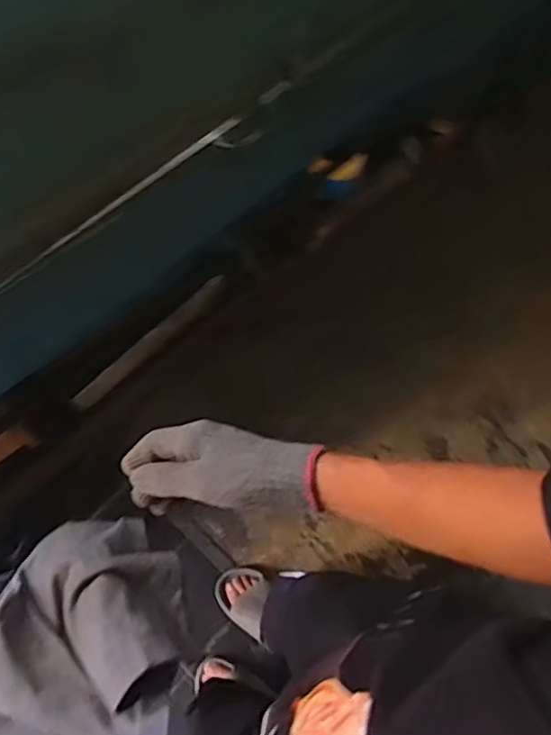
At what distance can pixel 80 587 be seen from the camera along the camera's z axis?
518mm

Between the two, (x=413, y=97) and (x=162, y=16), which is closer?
(x=162, y=16)

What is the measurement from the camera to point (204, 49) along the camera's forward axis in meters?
0.667

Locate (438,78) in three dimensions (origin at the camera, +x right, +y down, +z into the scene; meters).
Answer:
(0.428, -0.760, 1.533)

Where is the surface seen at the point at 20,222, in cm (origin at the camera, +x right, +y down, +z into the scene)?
(-32.7, -18.5, 72.8)

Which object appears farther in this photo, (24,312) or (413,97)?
(413,97)

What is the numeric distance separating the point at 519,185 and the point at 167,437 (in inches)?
49.56

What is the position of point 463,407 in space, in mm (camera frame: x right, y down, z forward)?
(495, 105, 1579)

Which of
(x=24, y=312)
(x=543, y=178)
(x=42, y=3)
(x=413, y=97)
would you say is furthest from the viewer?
(x=413, y=97)

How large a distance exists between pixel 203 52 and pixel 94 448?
98.2 cm

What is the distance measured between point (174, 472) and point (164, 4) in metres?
0.522

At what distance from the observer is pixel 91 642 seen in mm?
494

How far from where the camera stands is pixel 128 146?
72.1 centimetres

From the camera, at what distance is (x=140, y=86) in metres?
0.690

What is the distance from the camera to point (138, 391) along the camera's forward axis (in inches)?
57.01

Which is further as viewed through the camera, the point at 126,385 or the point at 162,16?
the point at 126,385

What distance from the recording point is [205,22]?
0.649 m

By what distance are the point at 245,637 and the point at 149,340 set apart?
0.718 metres

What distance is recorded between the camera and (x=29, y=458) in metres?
1.306

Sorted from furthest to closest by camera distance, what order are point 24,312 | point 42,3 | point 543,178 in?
point 543,178, point 24,312, point 42,3

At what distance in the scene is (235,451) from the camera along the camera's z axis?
489mm

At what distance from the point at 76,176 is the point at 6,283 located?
16.6 centimetres

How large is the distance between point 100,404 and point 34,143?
799 mm
